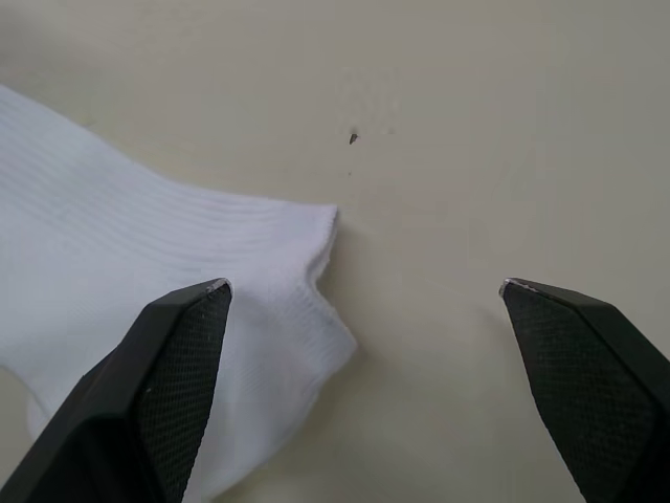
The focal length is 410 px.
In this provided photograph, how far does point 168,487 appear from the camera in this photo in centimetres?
6.4

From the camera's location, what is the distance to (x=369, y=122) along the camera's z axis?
17.2 centimetres

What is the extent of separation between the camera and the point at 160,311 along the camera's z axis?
0.073 meters

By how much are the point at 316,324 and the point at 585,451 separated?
61mm

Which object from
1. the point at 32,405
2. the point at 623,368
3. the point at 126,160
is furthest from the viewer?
the point at 126,160

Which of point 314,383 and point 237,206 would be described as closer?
point 314,383

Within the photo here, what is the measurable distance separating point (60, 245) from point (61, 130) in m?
0.059

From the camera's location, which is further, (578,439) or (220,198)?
(220,198)

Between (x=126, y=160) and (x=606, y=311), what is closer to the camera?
(x=606, y=311)

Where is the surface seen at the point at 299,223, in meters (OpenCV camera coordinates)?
(-0.010, -0.007, 0.125)

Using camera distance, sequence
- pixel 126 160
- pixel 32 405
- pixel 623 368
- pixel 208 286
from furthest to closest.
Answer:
pixel 126 160
pixel 32 405
pixel 208 286
pixel 623 368

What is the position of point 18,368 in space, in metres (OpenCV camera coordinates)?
(-0.096, 0.037, 0.125)

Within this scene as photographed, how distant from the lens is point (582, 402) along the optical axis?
0.231 ft

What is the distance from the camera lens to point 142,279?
0.128 meters

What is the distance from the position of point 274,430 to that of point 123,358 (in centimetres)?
4.5

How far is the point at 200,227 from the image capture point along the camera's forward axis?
0.442 ft

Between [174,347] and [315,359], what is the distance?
4.1cm

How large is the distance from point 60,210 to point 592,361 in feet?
0.573

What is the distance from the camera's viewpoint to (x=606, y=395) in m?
0.065

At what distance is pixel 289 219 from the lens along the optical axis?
0.129 meters

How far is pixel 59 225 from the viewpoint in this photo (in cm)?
15.3

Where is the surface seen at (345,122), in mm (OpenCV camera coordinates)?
(5, -53, 172)
